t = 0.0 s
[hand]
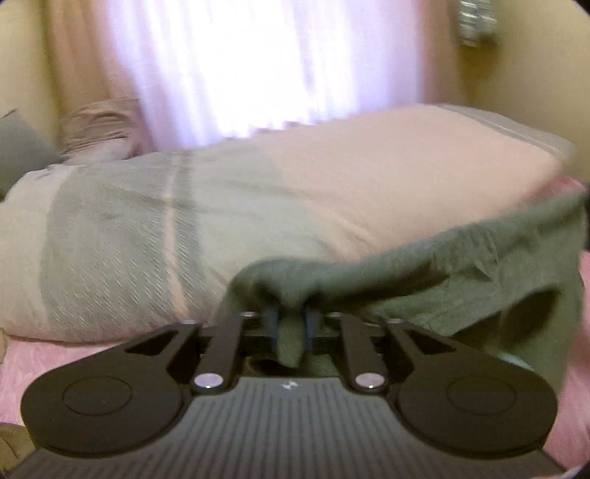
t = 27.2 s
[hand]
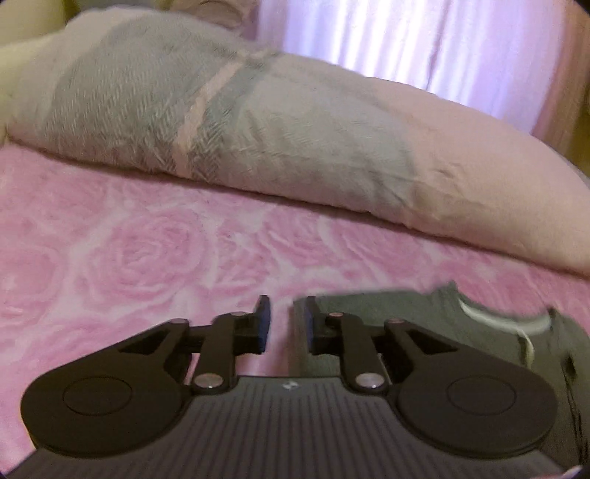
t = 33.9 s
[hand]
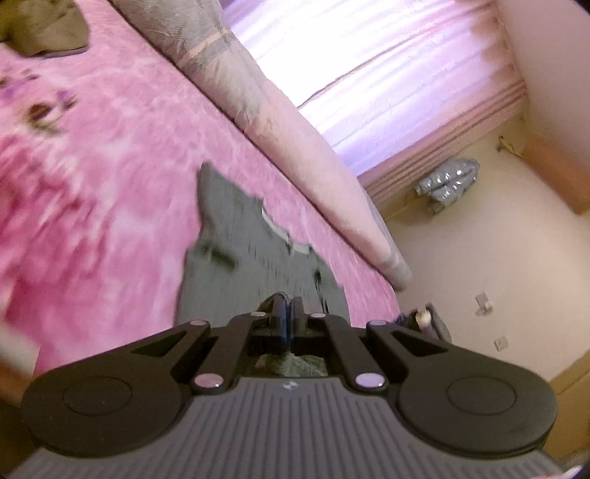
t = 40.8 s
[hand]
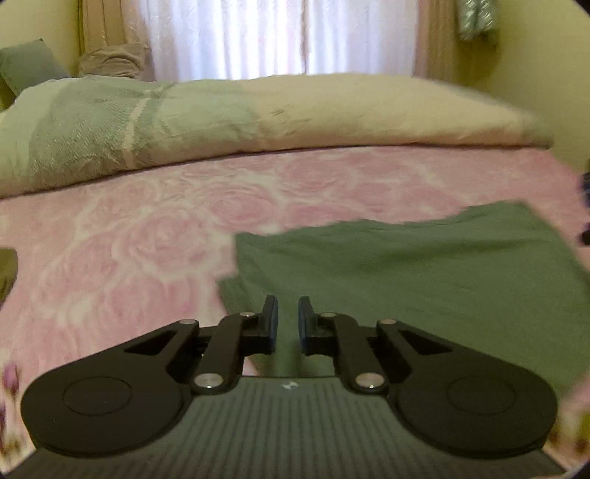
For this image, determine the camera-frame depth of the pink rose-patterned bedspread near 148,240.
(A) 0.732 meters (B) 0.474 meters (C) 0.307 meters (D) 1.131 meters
(C)
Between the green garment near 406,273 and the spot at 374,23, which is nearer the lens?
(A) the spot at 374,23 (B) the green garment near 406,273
(B)
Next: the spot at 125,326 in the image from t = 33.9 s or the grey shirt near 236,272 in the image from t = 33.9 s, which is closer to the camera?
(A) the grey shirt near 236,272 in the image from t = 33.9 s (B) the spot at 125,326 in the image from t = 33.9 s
(B)
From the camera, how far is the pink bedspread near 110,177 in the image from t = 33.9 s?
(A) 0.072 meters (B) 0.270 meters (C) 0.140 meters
(B)
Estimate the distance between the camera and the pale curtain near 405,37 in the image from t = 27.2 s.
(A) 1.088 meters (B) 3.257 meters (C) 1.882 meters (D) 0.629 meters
(A)
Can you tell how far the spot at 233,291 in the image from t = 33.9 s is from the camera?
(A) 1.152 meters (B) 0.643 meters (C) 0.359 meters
(C)
